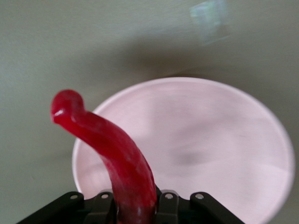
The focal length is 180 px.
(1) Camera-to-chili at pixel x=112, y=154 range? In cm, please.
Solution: 9.8
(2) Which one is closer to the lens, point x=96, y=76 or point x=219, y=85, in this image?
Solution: point x=219, y=85
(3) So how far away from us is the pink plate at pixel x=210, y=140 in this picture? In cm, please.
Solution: 17.3
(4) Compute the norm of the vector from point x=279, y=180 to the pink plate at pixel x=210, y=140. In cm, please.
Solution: 7.3
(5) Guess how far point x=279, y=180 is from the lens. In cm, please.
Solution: 16.7
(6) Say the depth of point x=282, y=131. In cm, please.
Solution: 17.2
